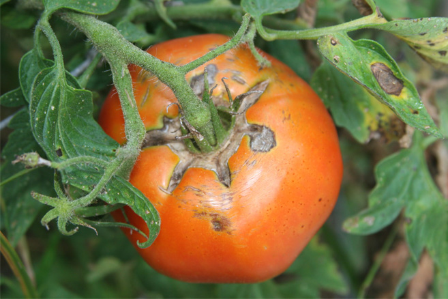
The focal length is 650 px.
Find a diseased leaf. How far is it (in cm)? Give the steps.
Location: (378, 77)
Edge pixels: (329, 35), (440, 134)
Size in the image = sqrt((440 - 329)^2 + (134 - 35)^2) = 149 px
Physical size: about 4.7 cm
Distance = focal length * physical size / size in the image = 650 * 4.7 / 149 = 20.5 cm
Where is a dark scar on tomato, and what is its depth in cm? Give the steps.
Location: (216, 221)
Edge pixels: (196, 212), (231, 230)
Size in the image = sqrt((231 - 196)^2 + (230 - 212)^2) = 39 px
Physical size: about 1.2 cm
Distance = focal length * physical size / size in the image = 650 * 1.2 / 39 = 20.0 cm
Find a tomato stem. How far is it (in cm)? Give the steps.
Location: (157, 68)
Edge pixels: (63, 15), (221, 138)
Size in the image = sqrt((221 - 63)^2 + (138 - 15)^2) = 200 px
Physical size: about 6.0 cm
Distance = focal length * physical size / size in the image = 650 * 6.0 / 200 = 19.5 cm
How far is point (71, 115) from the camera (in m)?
0.20
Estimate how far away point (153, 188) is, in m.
0.20
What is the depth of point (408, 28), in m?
0.20
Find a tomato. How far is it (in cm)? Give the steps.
Location: (256, 177)
Edge pixels: (226, 36), (240, 282)
Size in the image = sqrt((240 - 226)^2 + (282 - 36)^2) = 246 px
Physical size: about 7.7 cm
Distance = focal length * physical size / size in the image = 650 * 7.7 / 246 = 20.3 cm
